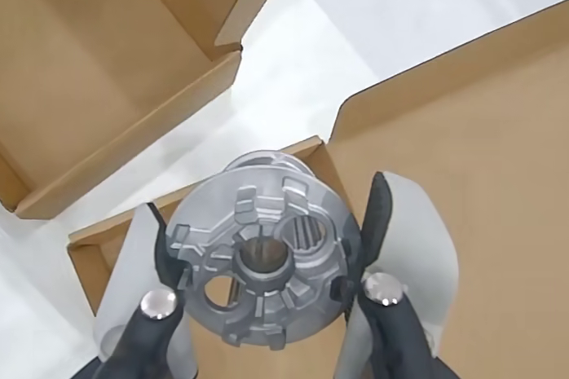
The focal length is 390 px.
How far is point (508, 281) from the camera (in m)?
0.289
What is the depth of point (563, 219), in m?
0.277
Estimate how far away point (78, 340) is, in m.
0.326
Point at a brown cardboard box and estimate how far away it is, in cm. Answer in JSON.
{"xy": [548, 263], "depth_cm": 28.2}
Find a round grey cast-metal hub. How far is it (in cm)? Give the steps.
Position in the image: (262, 266)
Edge pixels: (213, 176), (315, 332)
Size in the image = √((315 - 213)² + (332 - 176)²) = 186 px
True size ≈ 5.4 cm
Distance from the camera = focal length · true size / size in the image = 390 · 5.4 / 186 = 11.3 cm
